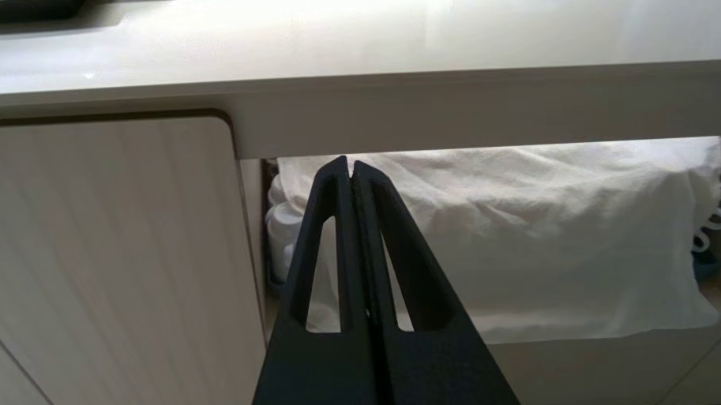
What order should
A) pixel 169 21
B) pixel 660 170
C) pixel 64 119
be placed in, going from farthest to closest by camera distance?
pixel 660 170 > pixel 169 21 > pixel 64 119

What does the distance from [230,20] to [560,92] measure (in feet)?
1.227

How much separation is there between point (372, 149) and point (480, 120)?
119 mm

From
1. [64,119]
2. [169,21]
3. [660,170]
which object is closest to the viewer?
[64,119]

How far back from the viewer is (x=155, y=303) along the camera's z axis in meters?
0.706

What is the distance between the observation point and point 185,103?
1.651 ft

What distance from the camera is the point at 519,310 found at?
90.6 centimetres

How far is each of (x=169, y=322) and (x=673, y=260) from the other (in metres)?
0.811

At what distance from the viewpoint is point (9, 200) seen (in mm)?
547

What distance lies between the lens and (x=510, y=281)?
2.934 feet

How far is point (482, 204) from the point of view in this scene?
0.852 meters

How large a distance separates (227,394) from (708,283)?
2.899 ft

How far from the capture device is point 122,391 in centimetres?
87.8

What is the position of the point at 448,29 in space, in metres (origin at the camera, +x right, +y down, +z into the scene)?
(0.096, -0.193, 0.583)

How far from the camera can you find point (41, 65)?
502 millimetres

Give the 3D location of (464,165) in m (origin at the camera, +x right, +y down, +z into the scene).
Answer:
(0.171, -0.062, 0.880)

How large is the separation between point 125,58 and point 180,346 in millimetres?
473

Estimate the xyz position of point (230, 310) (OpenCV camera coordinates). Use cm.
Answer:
(-19.1, 15.9, 73.7)

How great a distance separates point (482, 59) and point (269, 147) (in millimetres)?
239

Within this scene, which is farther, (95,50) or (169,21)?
(169,21)

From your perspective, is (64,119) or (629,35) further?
(629,35)

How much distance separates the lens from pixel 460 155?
869 millimetres

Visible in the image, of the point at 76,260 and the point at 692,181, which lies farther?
the point at 692,181
